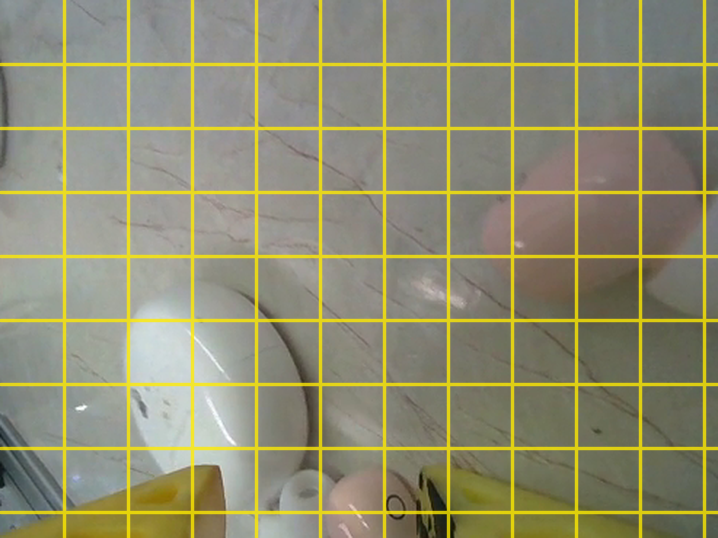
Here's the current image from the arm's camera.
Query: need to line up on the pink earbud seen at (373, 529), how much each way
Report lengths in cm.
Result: Right: 0.9 centimetres, down: 0.6 centimetres
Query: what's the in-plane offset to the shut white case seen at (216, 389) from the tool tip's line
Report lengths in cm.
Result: Left: 1.9 centimetres, up: 0.9 centimetres
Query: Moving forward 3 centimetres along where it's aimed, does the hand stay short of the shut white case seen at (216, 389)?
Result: Nope
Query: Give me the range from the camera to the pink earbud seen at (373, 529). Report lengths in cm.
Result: 9.4 centimetres
